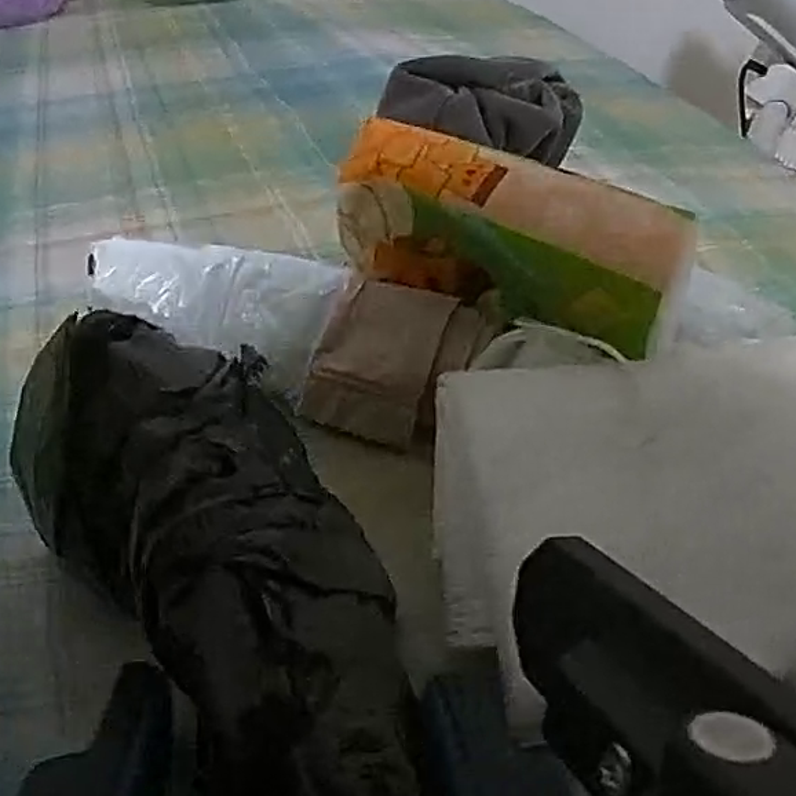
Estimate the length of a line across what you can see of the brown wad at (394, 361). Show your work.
Real size ≈ 3.5 cm
Edges: (356, 440), (430, 291)
Size in the image = √((430 − 356)² + (440 − 291)²) = 166 px
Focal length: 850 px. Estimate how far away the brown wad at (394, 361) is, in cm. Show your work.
Distance from the camera = focal length × real size / size in the image = 850 × 3.5 / 166 = 17.9 cm
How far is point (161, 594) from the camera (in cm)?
9.9
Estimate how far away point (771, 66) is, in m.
0.570
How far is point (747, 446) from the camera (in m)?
0.119
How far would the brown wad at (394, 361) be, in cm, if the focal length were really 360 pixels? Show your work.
Distance from the camera = focal length × real size / size in the image = 360 × 3.5 / 166 = 7.6 cm
